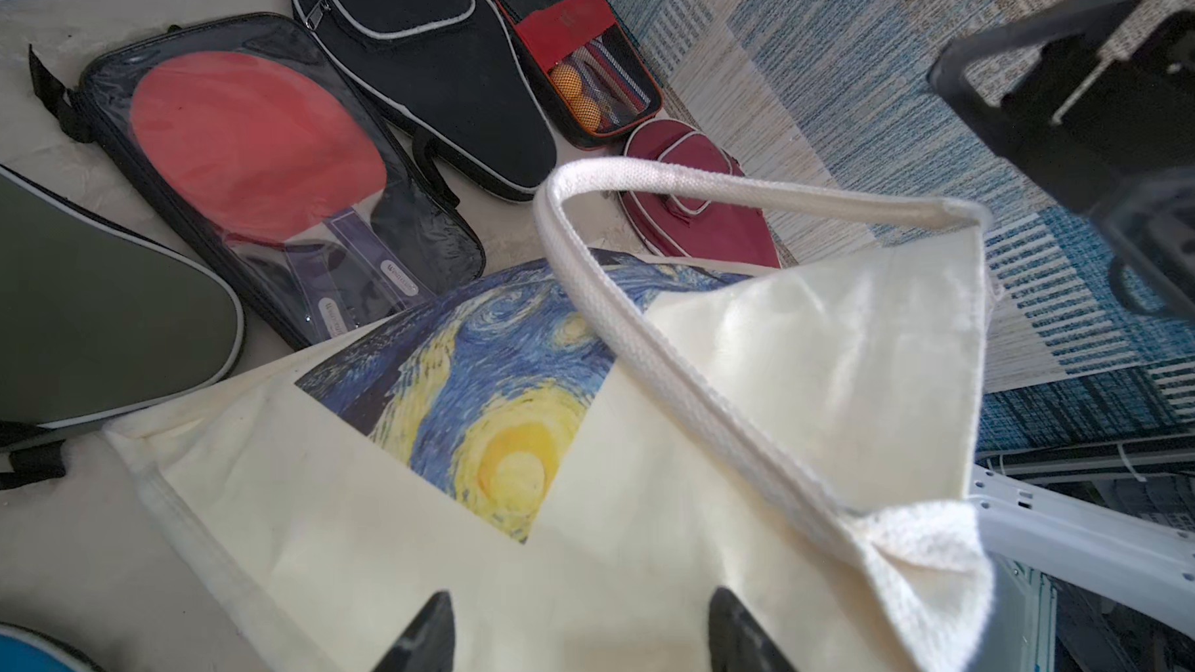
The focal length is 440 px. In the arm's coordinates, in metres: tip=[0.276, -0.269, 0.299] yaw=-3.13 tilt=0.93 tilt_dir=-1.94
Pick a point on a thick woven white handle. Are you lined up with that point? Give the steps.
Thick woven white handle: at (657, 357)
Spot straight below the gripper: (419, 560)
Offset right in the image ≈ 0.029 m
Offset up in the image ≈ 0.062 m
Image right, in the arm's axes = (cos(yaw), sin(yaw)) = (cos(-3.13), sin(-3.13)) = (-1.000, -0.012)
Image up, in the arm's axes = (-sin(yaw), cos(yaw)) = (0.012, -1.000)
Move = offset right · image right + offset up · image up = 0.029 · (-1.000, -0.012) + 0.062 · (0.012, -1.000) = (-0.028, -0.062) m
Target = tip + move = (0.276, -0.269) + (-0.028, -0.062) = (0.248, -0.331) m
Distance to move = √((-0.028)² + (-0.062)²) = 0.068 m
Lined up (within 0.02 m)? 0.068 ≥ 0.02, so no
